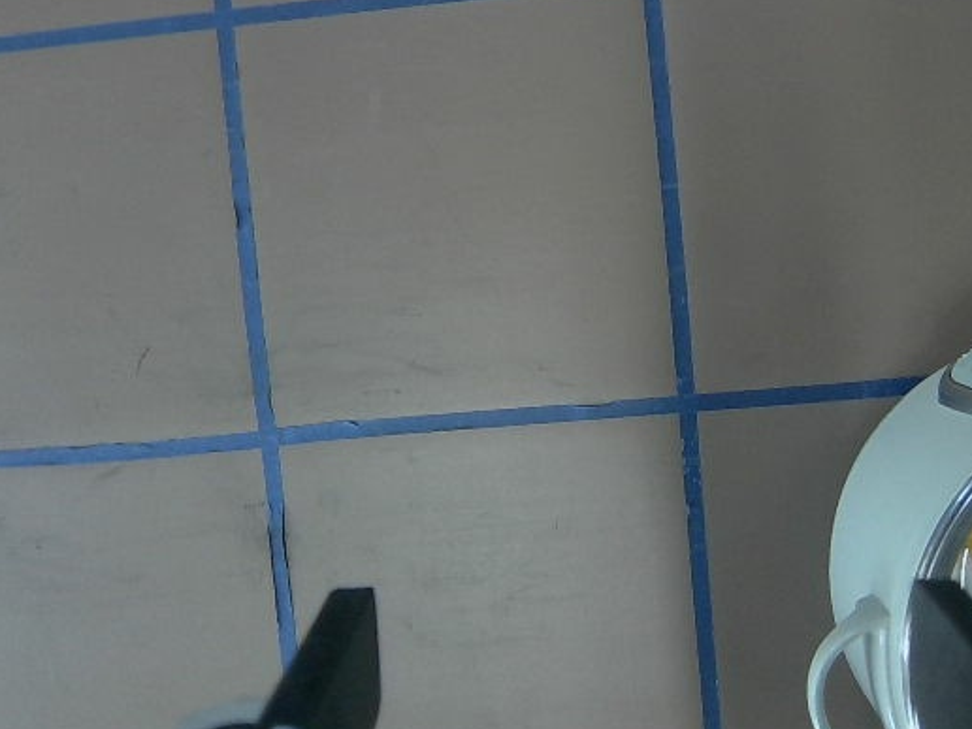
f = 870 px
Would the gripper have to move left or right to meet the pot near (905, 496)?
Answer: Right.
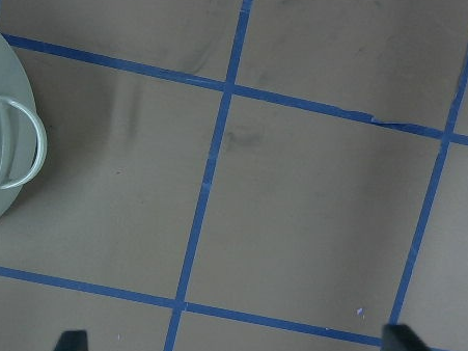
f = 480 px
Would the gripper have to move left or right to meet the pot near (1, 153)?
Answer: Left.
